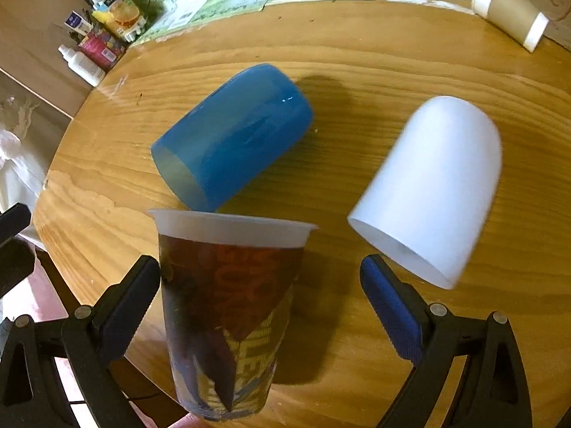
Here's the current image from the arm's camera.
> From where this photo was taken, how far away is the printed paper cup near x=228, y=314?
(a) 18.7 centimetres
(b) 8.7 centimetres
b
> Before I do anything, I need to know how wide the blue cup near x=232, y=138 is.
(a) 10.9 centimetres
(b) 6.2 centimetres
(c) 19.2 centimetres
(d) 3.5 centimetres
b
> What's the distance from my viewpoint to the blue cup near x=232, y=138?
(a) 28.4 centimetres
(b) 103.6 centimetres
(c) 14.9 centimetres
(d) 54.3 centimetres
c
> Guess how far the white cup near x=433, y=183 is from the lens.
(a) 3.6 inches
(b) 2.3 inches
a
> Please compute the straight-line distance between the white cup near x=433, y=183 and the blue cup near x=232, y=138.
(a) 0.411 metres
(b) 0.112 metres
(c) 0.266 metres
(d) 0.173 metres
b
